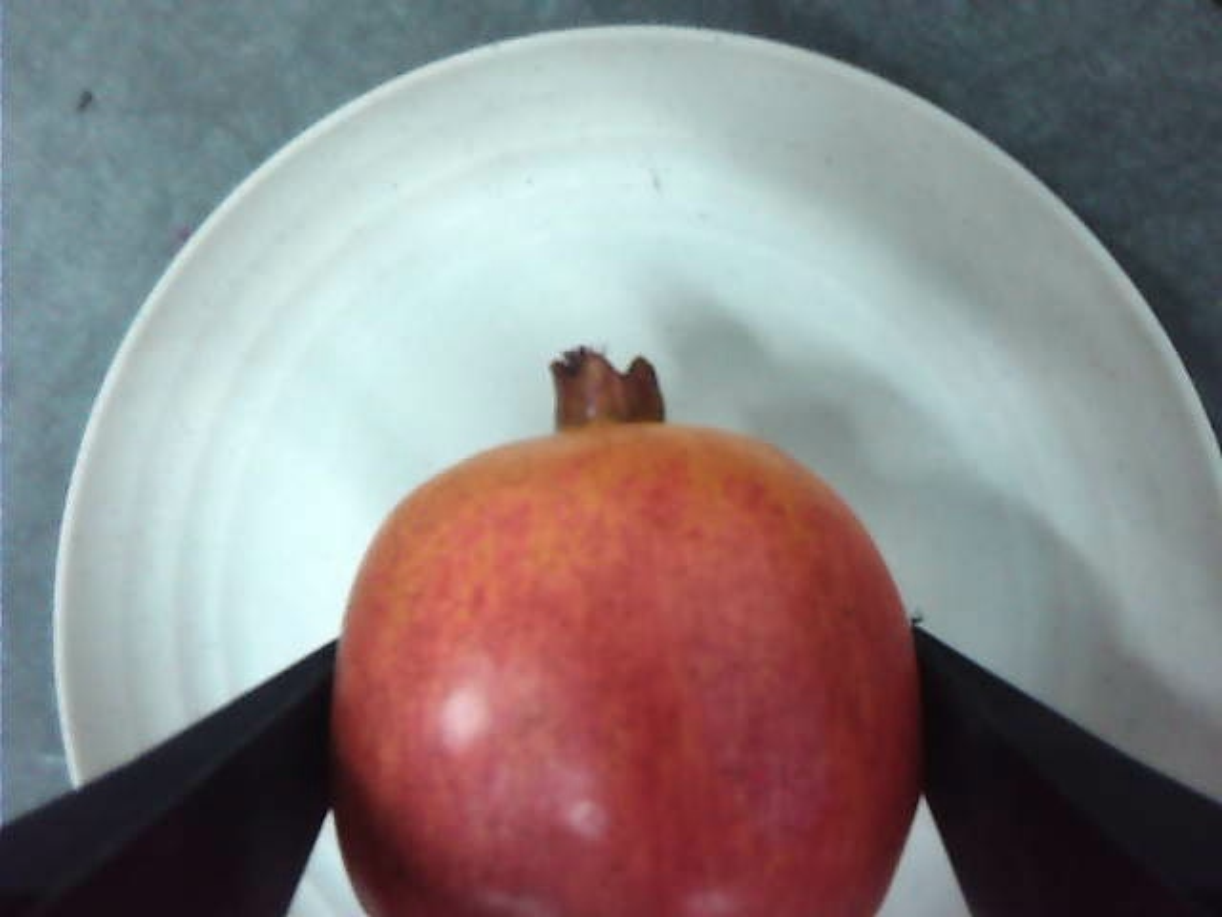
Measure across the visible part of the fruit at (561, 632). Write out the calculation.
True span: about 6.7 cm
Edge pixels: (342, 632), (909, 632)
Span in pixels = 909 - 342 = 567 px
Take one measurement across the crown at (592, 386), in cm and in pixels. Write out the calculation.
True span: about 1.4 cm
Edge pixels: (554, 390), (657, 381)
Span in pixels = sqrt((657 - 554)^2 + (390 - 381)^2) = 103 px
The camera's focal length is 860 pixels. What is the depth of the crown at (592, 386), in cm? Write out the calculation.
Distance from the camera = focal length * true span / span in pixels = 860 * 1.4 / 103 = 11.7 cm
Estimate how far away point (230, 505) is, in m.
0.171
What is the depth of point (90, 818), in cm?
7.8
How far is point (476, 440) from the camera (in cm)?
16.9
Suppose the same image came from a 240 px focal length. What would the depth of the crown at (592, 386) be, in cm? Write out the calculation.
Distance from the camera = focal length * true span / span in pixels = 240 * 1.4 / 103 = 3.3 cm
